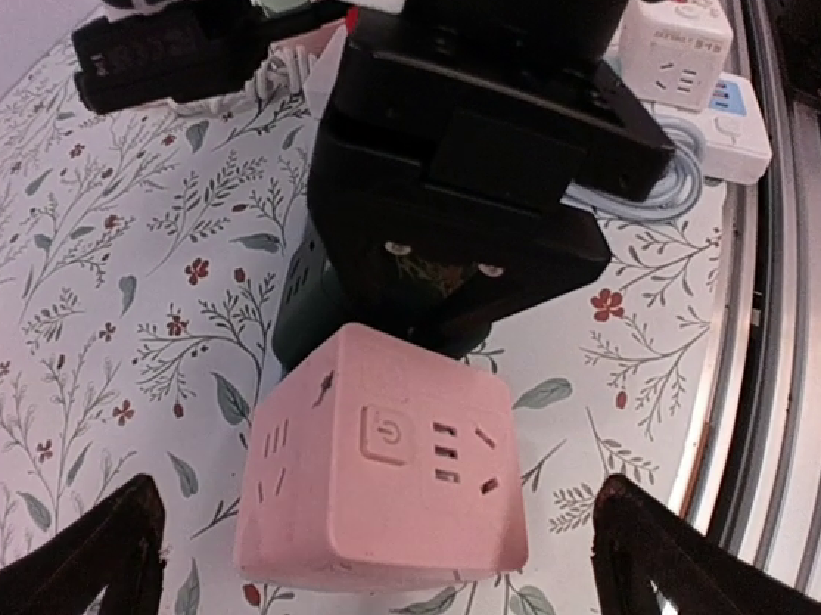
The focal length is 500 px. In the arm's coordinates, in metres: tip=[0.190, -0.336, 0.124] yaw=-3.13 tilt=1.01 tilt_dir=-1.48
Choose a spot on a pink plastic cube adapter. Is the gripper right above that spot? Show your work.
Pink plastic cube adapter: at (383, 468)
Going straight down, the gripper lands at: (379, 514)
Offset right in the image: about 0.000 m
Offset up in the image: about 0.011 m
Image right, in the arm's axes = (cos(yaw), sin(yaw)) = (cos(-3.13), sin(-3.13)) = (-1.000, -0.012)
Image up, in the arm's axes = (-sin(yaw), cos(yaw)) = (0.012, -1.000)
Move = offset right * image right + offset up * image up = 0.000 * (-1.000, -0.012) + 0.011 * (0.012, -1.000) = (0.000, -0.011) m
New position = tip + move = (0.190, -0.336) + (0.000, -0.011) = (0.190, -0.347) m
Distance to move = sqrt(0.000^2 + (-0.011)^2) = 0.011 m
Lined up (within 0.02 m)? 0.011 < 0.02, so yes
